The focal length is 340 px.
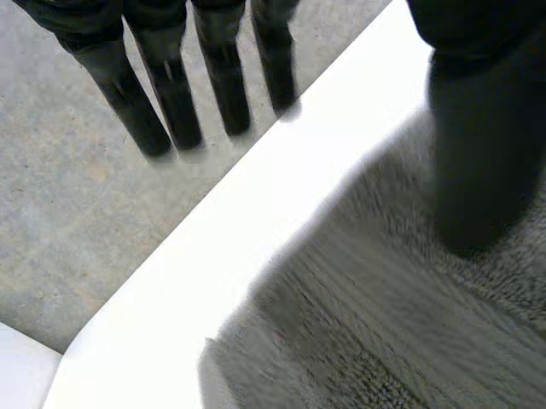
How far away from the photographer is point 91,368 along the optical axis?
0.407 meters

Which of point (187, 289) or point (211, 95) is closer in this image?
point (187, 289)

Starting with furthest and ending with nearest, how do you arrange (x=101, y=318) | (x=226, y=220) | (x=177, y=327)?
1. (x=101, y=318)
2. (x=226, y=220)
3. (x=177, y=327)

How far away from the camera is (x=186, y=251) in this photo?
0.450 meters

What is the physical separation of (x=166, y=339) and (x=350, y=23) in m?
0.592

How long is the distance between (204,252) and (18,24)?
391mm

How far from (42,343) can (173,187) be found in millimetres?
315

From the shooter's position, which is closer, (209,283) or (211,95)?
(209,283)

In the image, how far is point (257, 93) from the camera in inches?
22.37

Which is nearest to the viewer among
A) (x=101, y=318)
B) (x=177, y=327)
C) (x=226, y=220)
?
(x=177, y=327)

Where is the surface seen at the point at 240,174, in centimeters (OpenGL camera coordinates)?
(-5.2, 5.1, -51.9)

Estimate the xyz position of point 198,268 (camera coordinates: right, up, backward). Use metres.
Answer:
(-0.087, -0.071, -0.387)

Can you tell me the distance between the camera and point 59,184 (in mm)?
489

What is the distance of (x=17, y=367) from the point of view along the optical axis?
1.444ft

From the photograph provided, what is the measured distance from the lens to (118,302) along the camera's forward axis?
50.2 centimetres

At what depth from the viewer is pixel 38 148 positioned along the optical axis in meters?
0.472

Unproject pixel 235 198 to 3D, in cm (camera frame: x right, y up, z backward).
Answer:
(-5.2, 1.3, -45.9)

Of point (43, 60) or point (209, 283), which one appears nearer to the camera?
point (209, 283)

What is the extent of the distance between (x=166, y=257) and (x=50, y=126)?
249mm

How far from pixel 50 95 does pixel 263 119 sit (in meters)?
0.316

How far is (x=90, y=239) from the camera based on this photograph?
51.8cm

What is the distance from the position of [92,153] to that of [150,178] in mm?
89

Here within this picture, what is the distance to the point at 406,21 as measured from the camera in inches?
18.78
